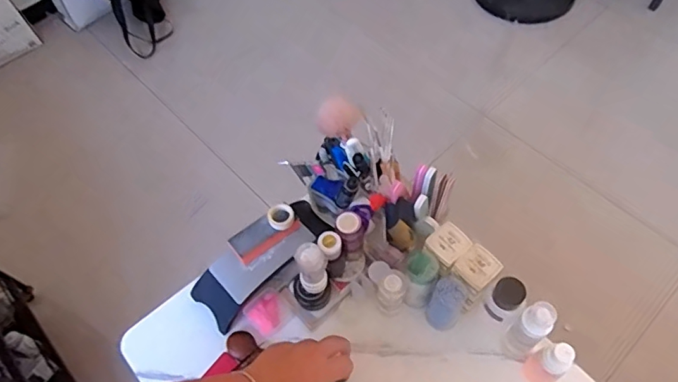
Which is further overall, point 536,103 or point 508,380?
point 536,103

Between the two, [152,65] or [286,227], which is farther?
[152,65]

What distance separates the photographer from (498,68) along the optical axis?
2280mm

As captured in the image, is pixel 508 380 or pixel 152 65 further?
pixel 152 65

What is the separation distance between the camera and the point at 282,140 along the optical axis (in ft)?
8.201

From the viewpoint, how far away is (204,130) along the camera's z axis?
2.357 meters

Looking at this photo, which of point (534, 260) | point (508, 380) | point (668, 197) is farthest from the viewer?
point (668, 197)

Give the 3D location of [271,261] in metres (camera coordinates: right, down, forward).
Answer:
(-0.094, 0.098, 0.700)

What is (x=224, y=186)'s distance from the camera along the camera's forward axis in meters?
2.467

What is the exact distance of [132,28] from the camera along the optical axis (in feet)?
6.621

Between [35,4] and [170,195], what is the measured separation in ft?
3.157

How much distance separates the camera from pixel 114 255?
2.310 meters

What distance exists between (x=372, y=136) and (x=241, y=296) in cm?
28.1

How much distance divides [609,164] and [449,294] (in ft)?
6.380

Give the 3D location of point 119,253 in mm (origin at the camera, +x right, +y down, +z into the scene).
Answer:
(-1012, 290, 2322)

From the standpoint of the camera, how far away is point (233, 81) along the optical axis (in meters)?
2.333

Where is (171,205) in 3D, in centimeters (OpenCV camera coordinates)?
(-80.0, 6.8, 240.2)

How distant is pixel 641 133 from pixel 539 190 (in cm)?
48.1

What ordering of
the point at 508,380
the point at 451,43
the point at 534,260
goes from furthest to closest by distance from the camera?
1. the point at 451,43
2. the point at 534,260
3. the point at 508,380

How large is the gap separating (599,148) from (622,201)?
0.258m

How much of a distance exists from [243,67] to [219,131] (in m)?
0.320

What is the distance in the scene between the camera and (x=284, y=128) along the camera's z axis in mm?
2491

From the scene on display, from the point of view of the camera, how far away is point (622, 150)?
2.212 metres
